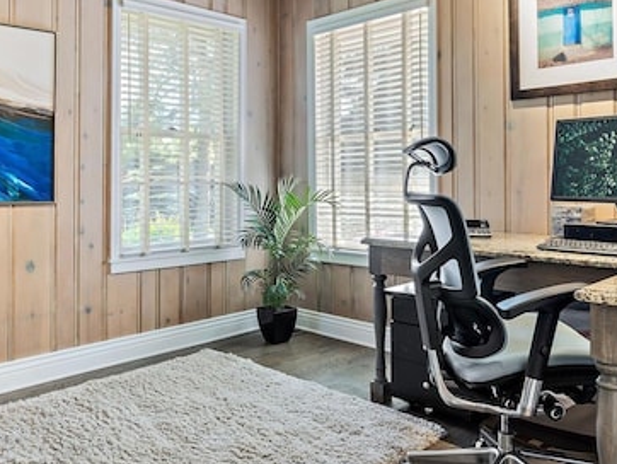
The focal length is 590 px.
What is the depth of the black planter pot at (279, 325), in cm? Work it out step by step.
Endpoints: (256, 318), (297, 318)
True span ≈ 26.9 cm
Apparent span = 297 - 256 = 41 px
Distance from the camera = focal length · true span / apparent span = 590 · 26.9 / 41 = 387.1 cm
